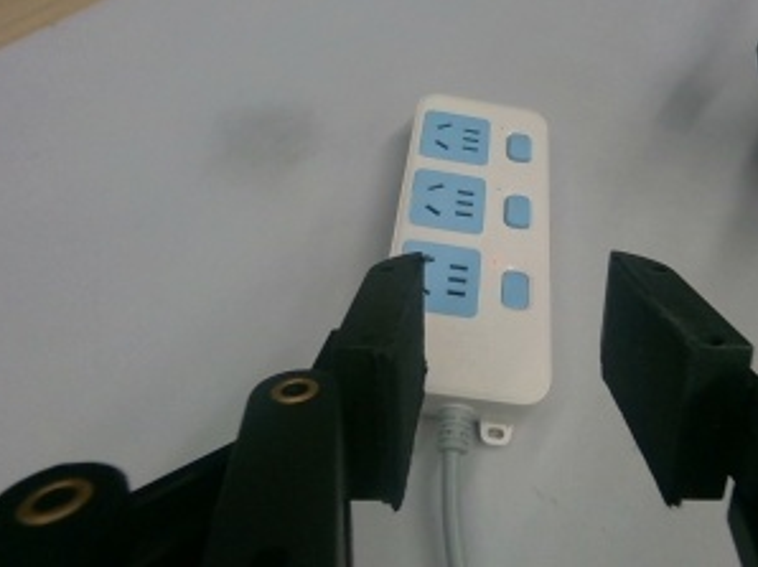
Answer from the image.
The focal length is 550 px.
The strip @ [479, 242] less wide than 0.045 m?
A. No B. Yes
A
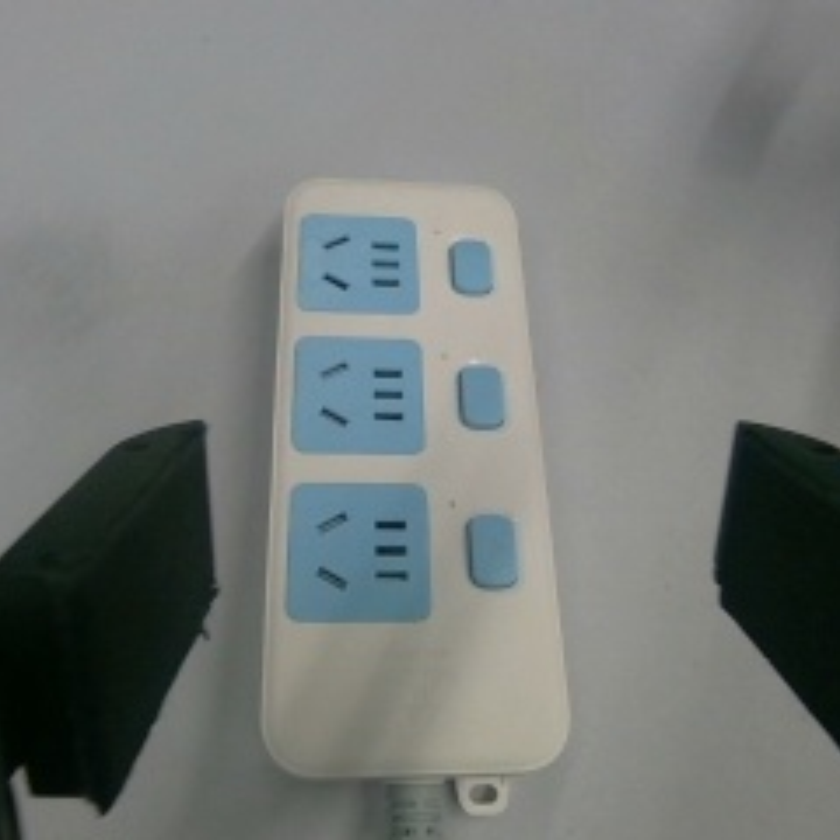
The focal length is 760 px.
The power strip @ [418, 477] less wide than 0.035 m?
A. No B. Yes
A
